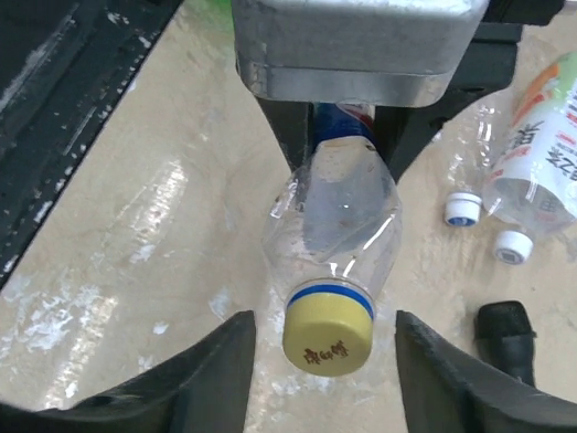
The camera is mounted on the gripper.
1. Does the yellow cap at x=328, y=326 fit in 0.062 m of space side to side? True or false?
true
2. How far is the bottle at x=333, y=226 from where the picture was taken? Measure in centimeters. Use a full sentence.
The camera is separated from the bottle at x=333, y=226 by 16.2 cm.
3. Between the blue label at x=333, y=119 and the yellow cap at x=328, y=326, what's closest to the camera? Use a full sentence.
The blue label at x=333, y=119 and the yellow cap at x=328, y=326 differ in depth, and the closer of them is the yellow cap.
